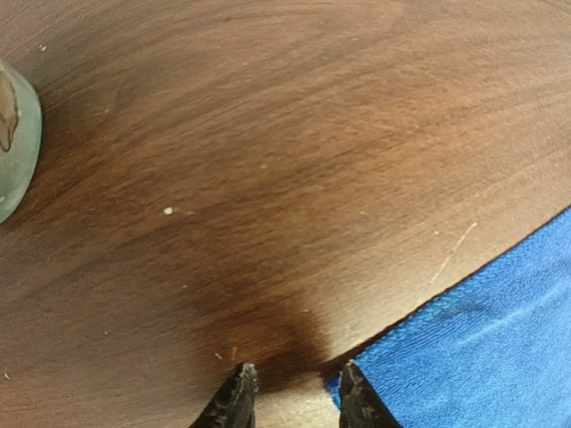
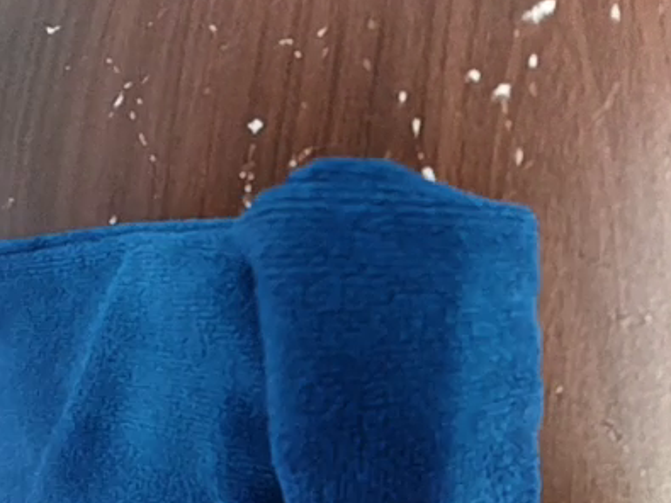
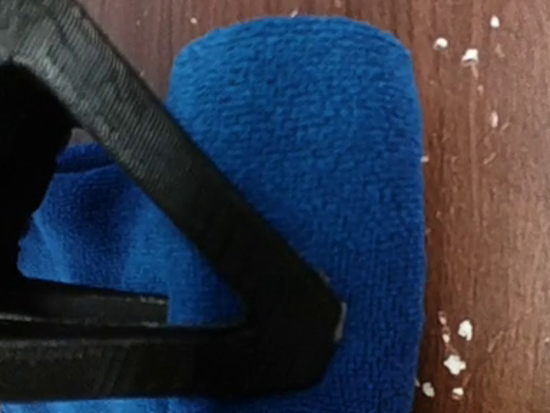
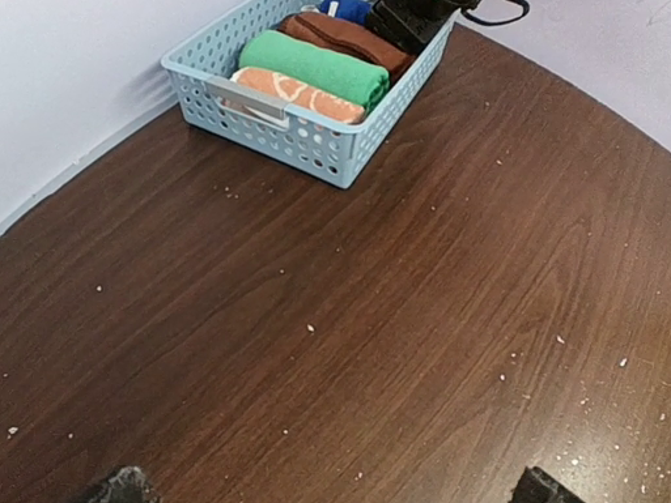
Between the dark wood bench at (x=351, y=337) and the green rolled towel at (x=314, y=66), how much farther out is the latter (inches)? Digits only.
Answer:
2.6
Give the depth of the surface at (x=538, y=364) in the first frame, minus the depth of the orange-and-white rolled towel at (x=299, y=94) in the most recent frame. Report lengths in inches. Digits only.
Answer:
-9.8
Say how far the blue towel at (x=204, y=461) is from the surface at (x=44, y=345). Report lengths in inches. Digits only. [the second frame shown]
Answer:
2.4
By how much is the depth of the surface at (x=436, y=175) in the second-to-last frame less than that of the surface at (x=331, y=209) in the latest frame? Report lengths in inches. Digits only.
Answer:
11.2
